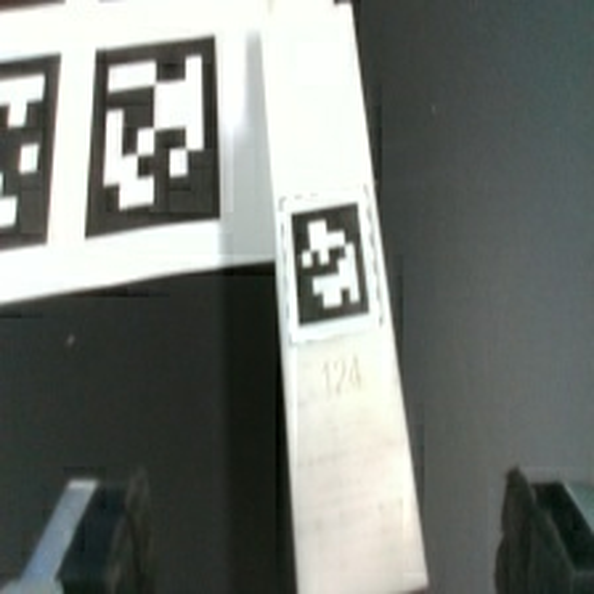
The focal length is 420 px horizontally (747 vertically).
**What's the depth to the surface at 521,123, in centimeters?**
about 16.8 cm

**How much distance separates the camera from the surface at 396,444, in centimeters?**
about 10.5 cm

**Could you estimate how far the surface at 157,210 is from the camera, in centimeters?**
about 15.4 cm

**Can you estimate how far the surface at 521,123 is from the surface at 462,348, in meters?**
about 0.063 m

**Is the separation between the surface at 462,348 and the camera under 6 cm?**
no

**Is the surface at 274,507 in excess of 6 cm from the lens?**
yes

